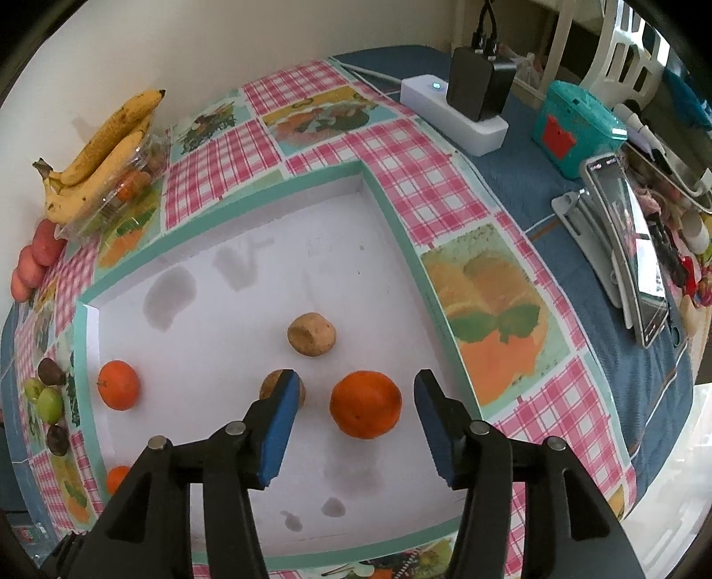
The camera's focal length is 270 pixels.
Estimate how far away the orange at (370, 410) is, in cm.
13.3
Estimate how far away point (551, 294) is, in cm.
16.2
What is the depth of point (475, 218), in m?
0.183
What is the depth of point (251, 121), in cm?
24.9
